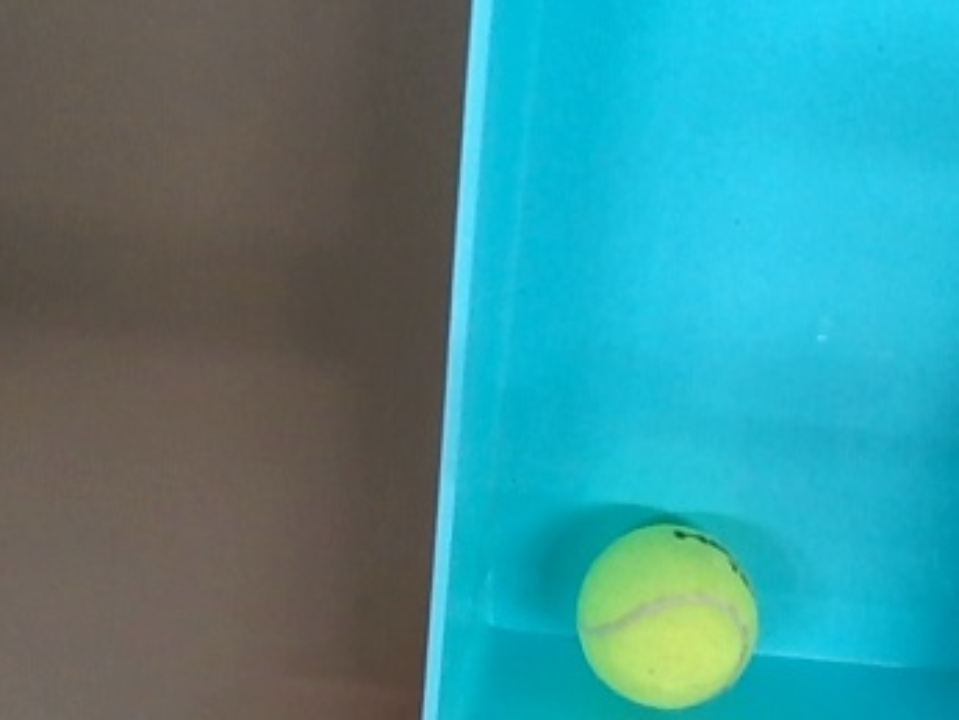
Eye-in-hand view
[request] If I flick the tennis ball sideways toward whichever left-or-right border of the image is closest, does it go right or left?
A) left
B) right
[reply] B
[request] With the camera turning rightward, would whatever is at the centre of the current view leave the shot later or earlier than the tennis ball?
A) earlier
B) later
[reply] A
